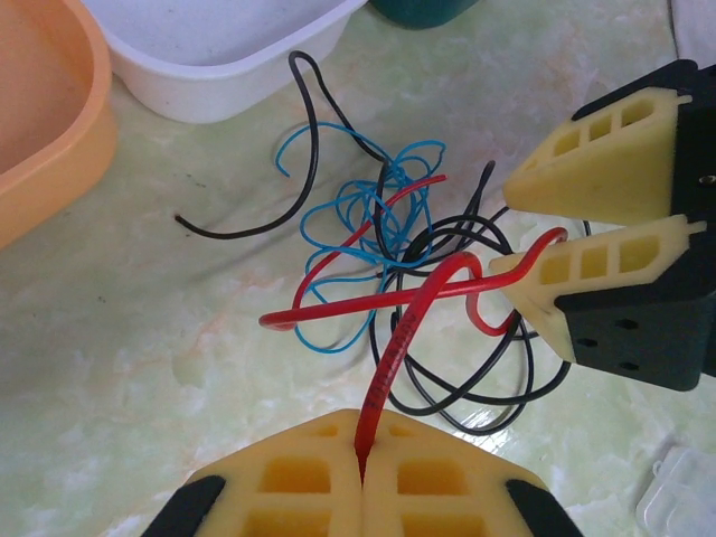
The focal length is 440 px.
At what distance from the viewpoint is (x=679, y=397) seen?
31.0 cm

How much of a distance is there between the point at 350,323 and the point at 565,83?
0.871ft

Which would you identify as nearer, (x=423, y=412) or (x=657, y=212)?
(x=657, y=212)

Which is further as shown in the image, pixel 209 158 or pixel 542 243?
pixel 209 158

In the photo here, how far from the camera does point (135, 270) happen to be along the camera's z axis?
226 mm

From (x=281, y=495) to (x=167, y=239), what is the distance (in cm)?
20.2

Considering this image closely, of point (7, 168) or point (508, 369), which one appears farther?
point (508, 369)

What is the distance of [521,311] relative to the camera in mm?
148

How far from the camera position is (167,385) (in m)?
0.218

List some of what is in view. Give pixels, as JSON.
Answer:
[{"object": "white tub", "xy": [212, 67]}, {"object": "red cable", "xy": [388, 352]}]

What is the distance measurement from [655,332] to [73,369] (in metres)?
0.236

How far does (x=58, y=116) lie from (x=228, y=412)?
17.6 centimetres

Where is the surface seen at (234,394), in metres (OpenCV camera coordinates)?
(-0.064, 0.065, 0.226)

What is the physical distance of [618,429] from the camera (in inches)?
11.41

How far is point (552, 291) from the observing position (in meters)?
0.131

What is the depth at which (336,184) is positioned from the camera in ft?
0.888

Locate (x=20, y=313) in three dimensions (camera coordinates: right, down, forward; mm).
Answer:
(-161, 22, 207)

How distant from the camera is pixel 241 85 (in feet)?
0.714
